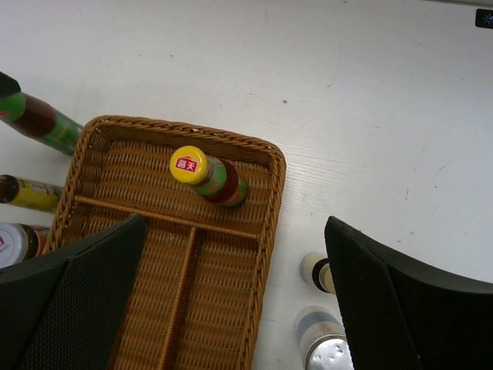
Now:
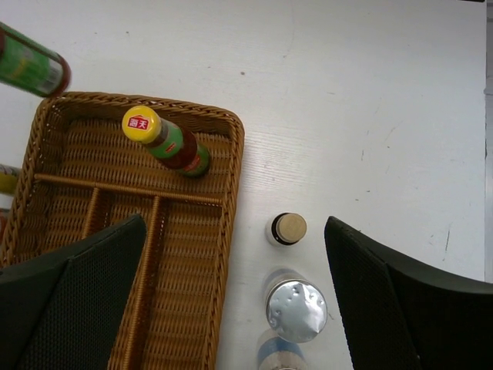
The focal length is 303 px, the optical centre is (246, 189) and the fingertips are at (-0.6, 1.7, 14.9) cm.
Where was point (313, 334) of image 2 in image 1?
out of view
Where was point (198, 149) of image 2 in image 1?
[239, 183]
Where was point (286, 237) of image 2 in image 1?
[327, 287]
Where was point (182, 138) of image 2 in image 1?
[225, 175]
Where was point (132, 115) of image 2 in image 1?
[180, 155]
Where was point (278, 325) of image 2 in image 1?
out of view
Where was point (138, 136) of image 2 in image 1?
[185, 178]
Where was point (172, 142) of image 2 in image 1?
[216, 181]
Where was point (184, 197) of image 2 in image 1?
[221, 230]
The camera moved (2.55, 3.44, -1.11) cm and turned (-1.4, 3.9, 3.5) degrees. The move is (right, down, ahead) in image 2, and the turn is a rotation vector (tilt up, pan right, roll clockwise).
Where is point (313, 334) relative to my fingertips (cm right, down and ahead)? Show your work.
In image 1: out of view, so can't triangulate
Depth by eye ~ 28.0 cm
Right of the camera ~ 6.2 cm
Down from the camera ~ 13.6 cm
From the fingertips = (right, down, depth) - fingertips = (6.2, 13.6, 28.0) - (-0.6, 1.7, 14.9) = (6.8, 11.9, 13.1) cm
Between the fingers? no
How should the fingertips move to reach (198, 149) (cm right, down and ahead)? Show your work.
In image 1: (239, 183)
Lens distortion: small
With the camera's turn undone = (239, 183) rotated by (1.4, -3.9, -3.5) degrees = (218, 177)
Shift in y = 177 - 149 = 28 px
Pixels from centre = 177 - 189 = -12 px
Depth = (focal length * move down - pixels from centre * move ahead) / shift = (303 * 3.44 - (-12) * (-1.11)) / 28 = (1042.32 - 13.32) / 28 = 1029 / 28 = 36.8 cm
Right of the camera = (x - centre x) * depth / focal length = (198 - 246) * 36.8 / 303 = -5.8 cm
Down from the camera = (y - centre y) * depth / focal length = (149 - 189) * 36.8 / 303 = -4.9 cm
From the fingertips = (right, down, depth) - fingertips = (-5.8, -4.9, 36.8) - (-0.6, 1.7, 14.9) = (-5.2, -6.6, 21.9) cm
Between the fingers? no
